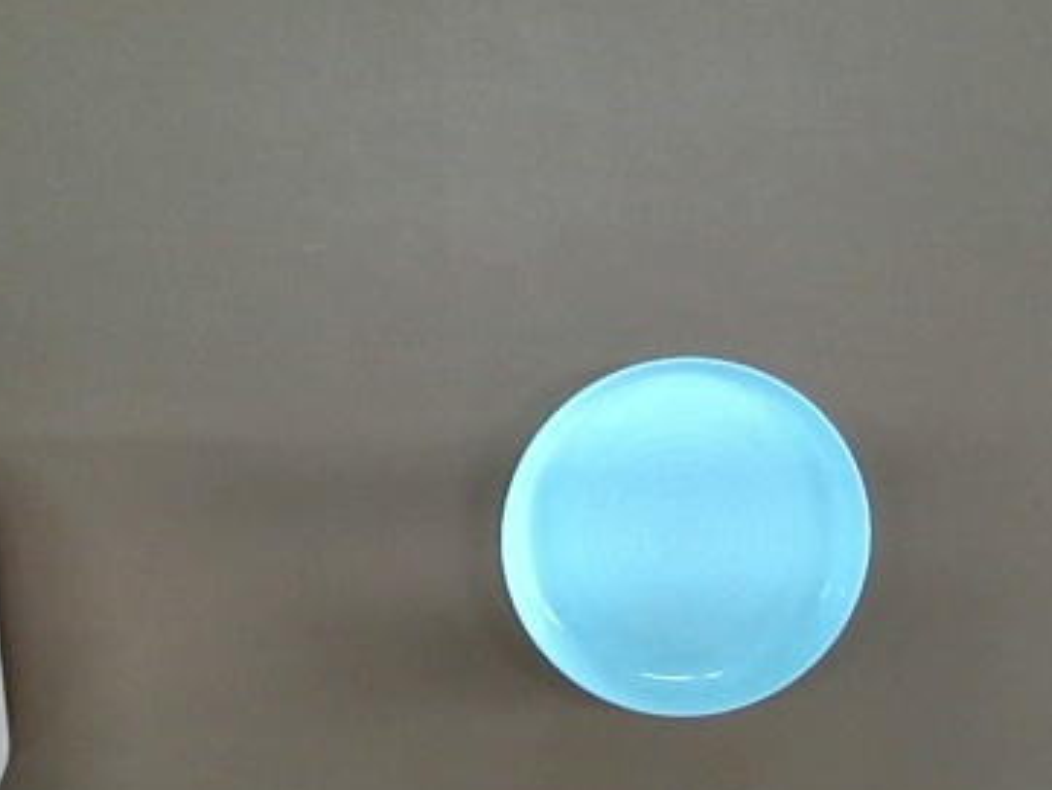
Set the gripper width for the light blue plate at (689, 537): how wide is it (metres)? 0.185
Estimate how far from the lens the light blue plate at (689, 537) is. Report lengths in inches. 22.6
